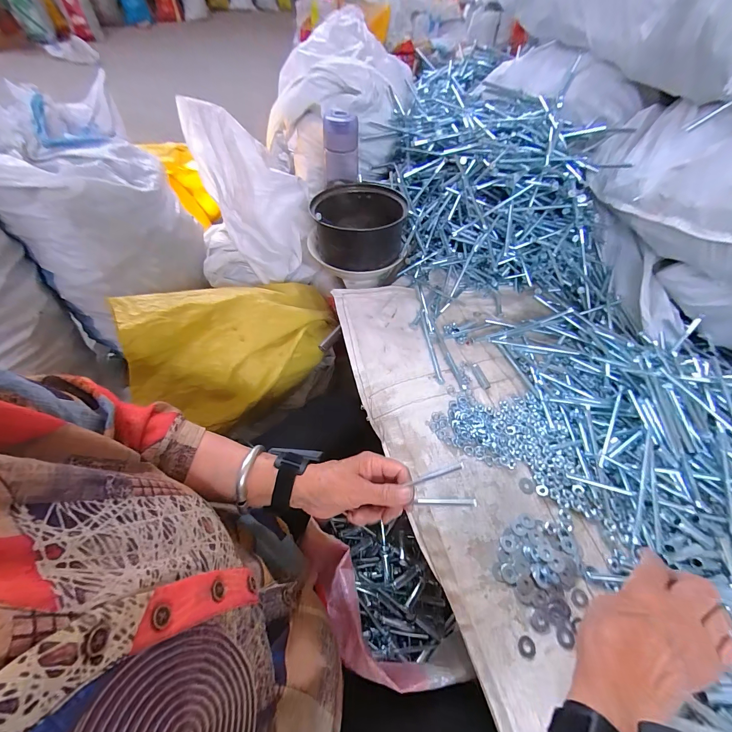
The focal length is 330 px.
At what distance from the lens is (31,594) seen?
0.157 meters

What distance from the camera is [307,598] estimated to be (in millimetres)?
369

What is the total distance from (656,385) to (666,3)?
48.4 cm

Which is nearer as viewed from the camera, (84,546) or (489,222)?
(84,546)

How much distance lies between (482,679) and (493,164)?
26.86 inches

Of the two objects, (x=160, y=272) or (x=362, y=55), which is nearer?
(x=160, y=272)

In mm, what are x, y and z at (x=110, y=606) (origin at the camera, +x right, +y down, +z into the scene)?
(-141, 132, 179)

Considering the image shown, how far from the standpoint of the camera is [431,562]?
0.384m

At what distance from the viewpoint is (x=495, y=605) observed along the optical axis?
347 mm

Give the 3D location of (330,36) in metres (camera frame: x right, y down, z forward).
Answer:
(-0.065, -0.609, 0.602)

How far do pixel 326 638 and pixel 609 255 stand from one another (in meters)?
0.713

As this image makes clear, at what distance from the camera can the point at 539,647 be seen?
328 millimetres

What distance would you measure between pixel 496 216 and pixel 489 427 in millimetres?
365

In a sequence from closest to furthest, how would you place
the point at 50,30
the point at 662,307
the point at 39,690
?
the point at 39,690 → the point at 662,307 → the point at 50,30

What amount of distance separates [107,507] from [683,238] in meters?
0.706

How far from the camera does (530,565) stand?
0.367 metres

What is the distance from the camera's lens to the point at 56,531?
187mm

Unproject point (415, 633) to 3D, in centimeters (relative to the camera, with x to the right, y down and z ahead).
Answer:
(7.0, 37.4, 45.6)

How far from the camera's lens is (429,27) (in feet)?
5.633

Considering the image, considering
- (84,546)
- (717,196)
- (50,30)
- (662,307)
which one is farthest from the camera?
(50,30)

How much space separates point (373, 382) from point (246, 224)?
37.7cm

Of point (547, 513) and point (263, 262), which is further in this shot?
point (263, 262)

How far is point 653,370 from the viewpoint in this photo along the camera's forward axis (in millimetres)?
434
